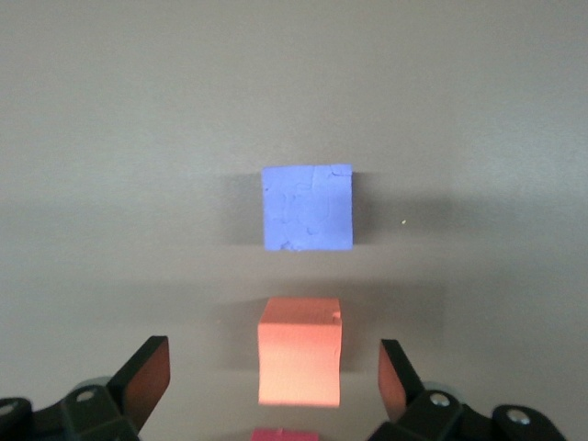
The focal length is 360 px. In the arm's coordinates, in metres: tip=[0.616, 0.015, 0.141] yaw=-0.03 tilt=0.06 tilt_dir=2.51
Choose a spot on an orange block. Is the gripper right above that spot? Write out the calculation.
Orange block: at (299, 328)
Spot straight below the gripper: (294, 286)
Gap right in the picture ≈ 0.007 m
Gap up in the picture ≈ -0.017 m
Picture right, in the arm's axes = (cos(yaw), sin(yaw)) = (cos(-0.03), sin(-0.03)) = (1.000, -0.030)
Picture up, in the arm's axes = (-sin(yaw), cos(yaw)) = (0.030, 1.000)
Move = gap right × picture right + gap up × picture up = 0.007 × (1.000, -0.030) + (-0.017) × (0.030, 1.000) = (0.006, -0.017) m
Goal = tip + move = (0.616, 0.015) + (0.006, -0.017) = (0.622, -0.002) m
Distance to move = √(0.006² + (-0.017)²) = 0.018 m
Lined up (within 0.02 m)? 0.018 < 0.02, so yes
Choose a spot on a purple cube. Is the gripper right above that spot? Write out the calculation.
Purple cube: at (307, 197)
Spot straight below the gripper: (294, 286)
Gap right in the picture ≈ 0.014 m
Gap up in the picture ≈ 0.075 m
Picture right, in the arm's axes = (cos(yaw), sin(yaw)) = (cos(-0.03), sin(-0.03)) = (1.000, -0.030)
Picture up, in the arm's axes = (-sin(yaw), cos(yaw)) = (0.030, 1.000)
Move = gap right × picture right + gap up × picture up = 0.014 × (1.000, -0.030) + 0.075 × (0.030, 1.000) = (0.016, 0.075) m
Goal = tip + move = (0.616, 0.015) + (0.016, 0.075) = (0.632, 0.090) m
Distance to move = √(0.016² + 0.075²) = 0.077 m
Lined up (within 0.02 m)? 0.077 ≥ 0.02, so no
